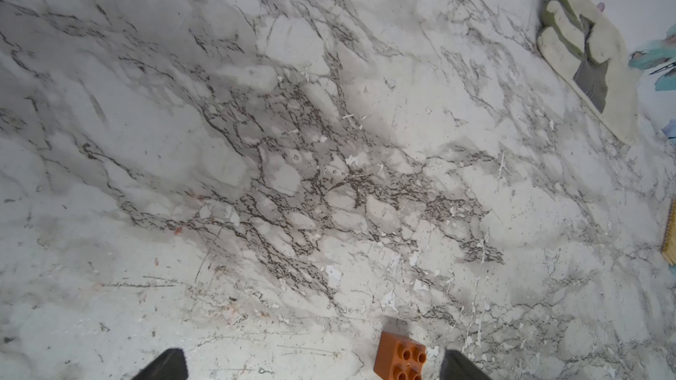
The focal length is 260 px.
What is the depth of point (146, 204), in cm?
16.1
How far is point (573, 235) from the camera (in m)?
0.34
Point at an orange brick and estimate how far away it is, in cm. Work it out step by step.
Pixel: (401, 354)
Edges: (376, 355), (422, 365)
Apparent size = √((422 - 376)² + (365 - 355)²) = 47 px
Real size ≈ 3.6 cm
Depth = focal length × real size / apparent size = 260 × 3.6 / 47 = 19.9 cm
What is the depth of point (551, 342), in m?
0.31
